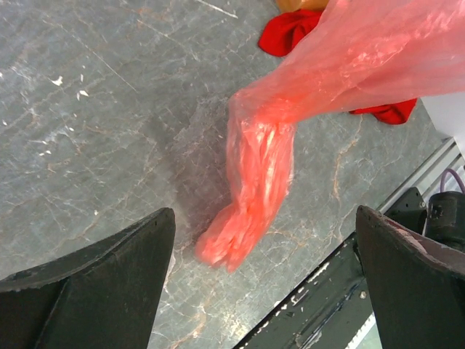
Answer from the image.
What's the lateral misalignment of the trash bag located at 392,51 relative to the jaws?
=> right 7.7 cm
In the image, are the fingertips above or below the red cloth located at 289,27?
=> below
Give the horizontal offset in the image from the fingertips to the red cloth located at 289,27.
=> right 3.7 cm
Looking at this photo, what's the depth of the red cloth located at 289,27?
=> 47.2 cm
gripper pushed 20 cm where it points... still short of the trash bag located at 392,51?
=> no
